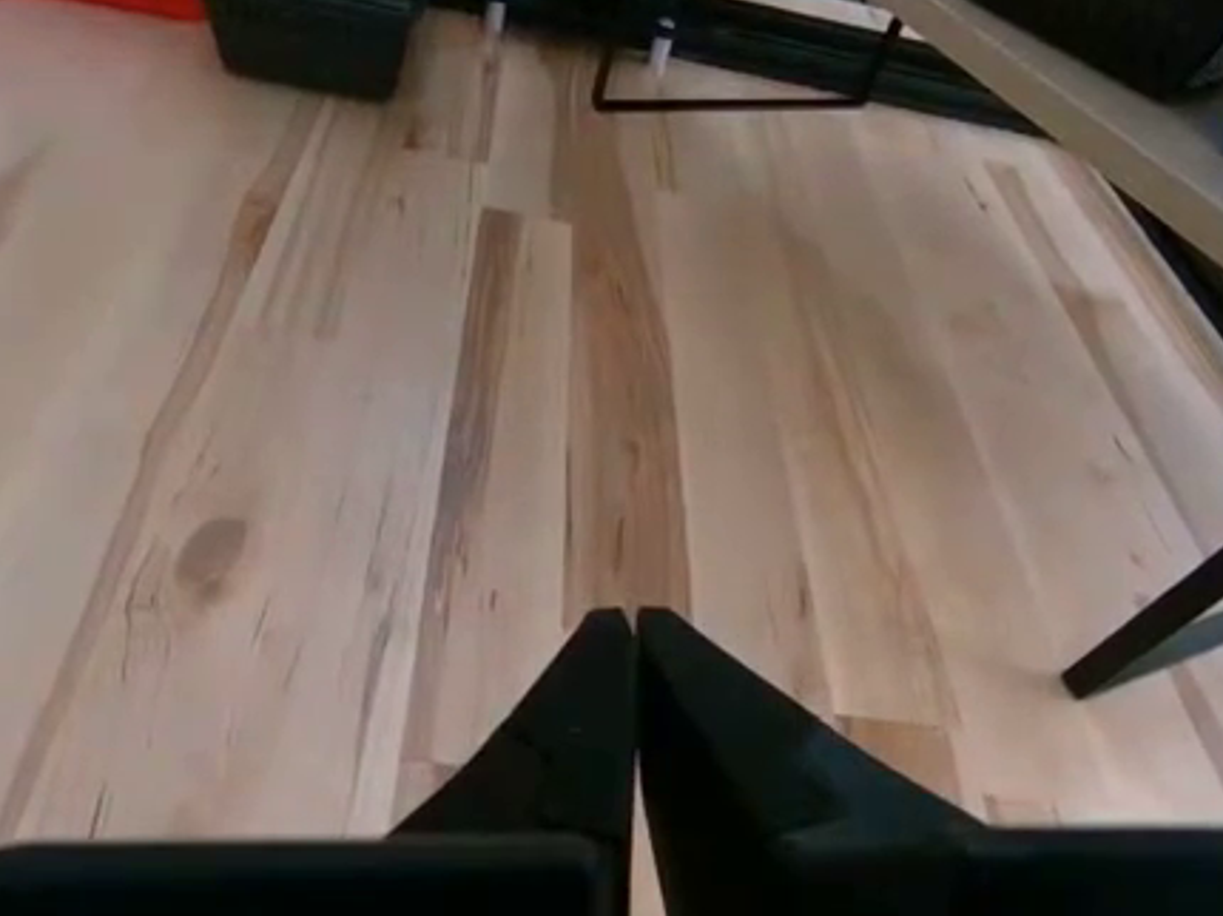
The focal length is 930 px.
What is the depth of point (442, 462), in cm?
32.8
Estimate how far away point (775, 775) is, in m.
0.067
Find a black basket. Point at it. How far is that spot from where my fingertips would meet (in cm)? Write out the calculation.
Where the fingertips would meet: at (643, 649), depth ≈ 10.9 cm
Black basket: at (311, 32), depth ≈ 45.4 cm
Forward = object depth - fingertip depth = 45.4 - 10.9 = 34.5 cm
Right of the fingertips ≈ -13.0 cm
Down from the fingertips ≈ -24.5 cm
Straight-line distance = √(forward² + right² + down²) = √(34.5² + (-13.0)² + (-24.5)²) = 44.3 cm
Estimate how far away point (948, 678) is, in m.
0.310
